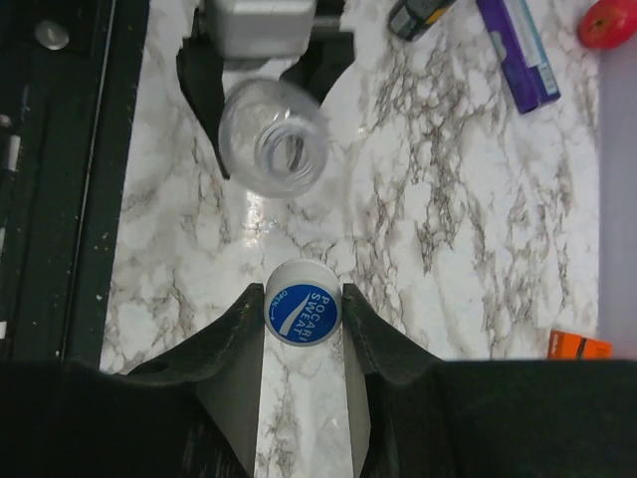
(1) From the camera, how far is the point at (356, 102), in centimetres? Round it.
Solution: Looks like 51 cm.
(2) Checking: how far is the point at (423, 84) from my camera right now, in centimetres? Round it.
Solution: Depth: 55 cm.
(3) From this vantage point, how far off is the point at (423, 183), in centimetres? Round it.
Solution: The camera is 54 cm from the point at (423, 183).
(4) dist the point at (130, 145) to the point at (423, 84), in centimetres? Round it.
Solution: Just about 39 cm.
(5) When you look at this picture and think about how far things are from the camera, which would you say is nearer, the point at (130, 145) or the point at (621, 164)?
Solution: I'd say the point at (130, 145).
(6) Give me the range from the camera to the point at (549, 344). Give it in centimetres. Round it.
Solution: 58 cm or so.
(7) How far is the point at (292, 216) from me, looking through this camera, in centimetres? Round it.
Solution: 47 cm, roughly.
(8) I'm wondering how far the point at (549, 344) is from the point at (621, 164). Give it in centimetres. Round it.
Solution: Roughly 31 cm in a straight line.
